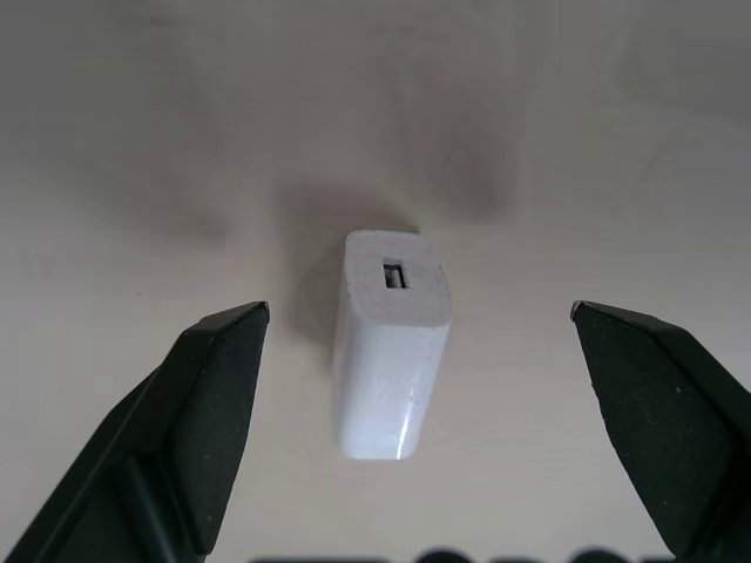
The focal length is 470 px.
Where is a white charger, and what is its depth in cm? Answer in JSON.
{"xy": [394, 298], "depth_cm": 10.4}
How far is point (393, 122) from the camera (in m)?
0.107
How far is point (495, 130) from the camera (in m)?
0.110
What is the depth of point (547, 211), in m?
0.123
